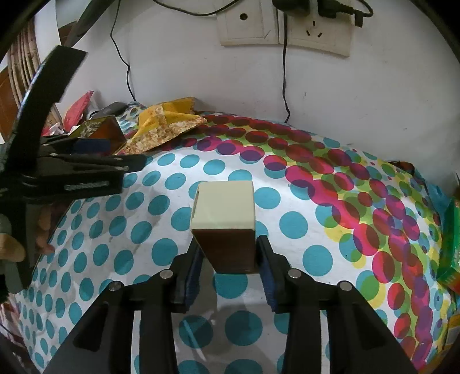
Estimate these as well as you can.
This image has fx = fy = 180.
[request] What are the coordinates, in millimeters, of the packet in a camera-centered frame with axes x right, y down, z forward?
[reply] (-89, -90, 206)
